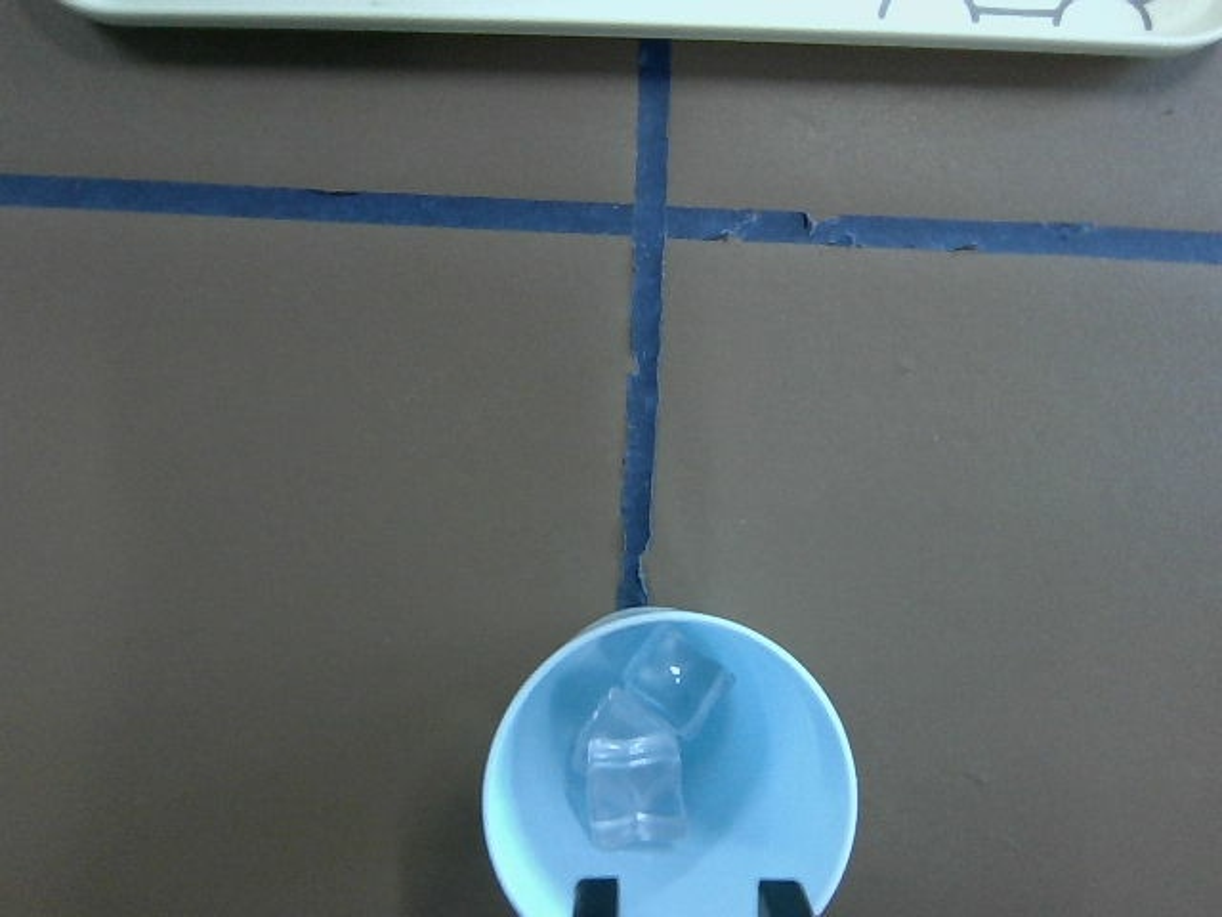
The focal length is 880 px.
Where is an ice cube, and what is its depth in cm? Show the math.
Position in the image: (673, 677)
Endpoints: (640, 649), (711, 710)
Apparent span = sqrt((711 - 640)^2 + (710 - 649)^2) = 94 px
Physical span ≈ 2.7 cm
Distance from the camera = focal length * physical span / apparent span = 880 * 2.7 / 94 = 25.3 cm
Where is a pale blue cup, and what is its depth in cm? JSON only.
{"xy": [770, 782], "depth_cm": 22.2}
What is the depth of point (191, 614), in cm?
26.1
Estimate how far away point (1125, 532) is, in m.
0.27
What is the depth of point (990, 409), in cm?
26.8
